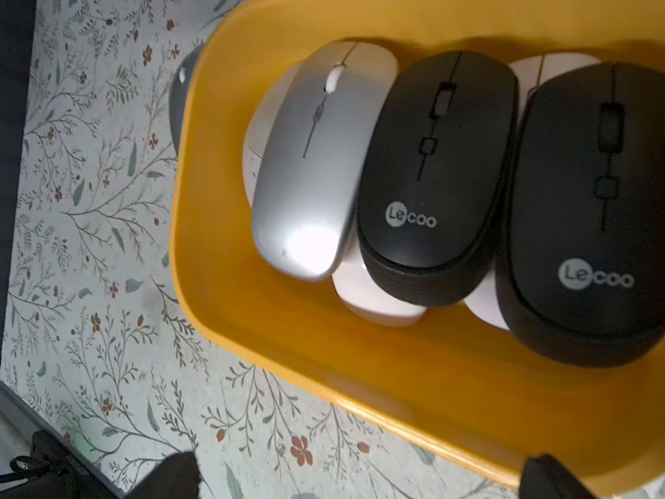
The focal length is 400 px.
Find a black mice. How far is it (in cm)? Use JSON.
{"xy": [435, 173], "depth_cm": 15.5}
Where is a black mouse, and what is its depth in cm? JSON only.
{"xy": [606, 181], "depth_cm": 12.9}
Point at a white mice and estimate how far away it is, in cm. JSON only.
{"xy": [539, 68], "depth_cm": 16.4}
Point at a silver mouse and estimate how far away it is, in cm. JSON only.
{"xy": [330, 108], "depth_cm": 18.0}
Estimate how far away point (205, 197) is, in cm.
24.3
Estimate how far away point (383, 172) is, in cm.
16.5
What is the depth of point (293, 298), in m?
0.257
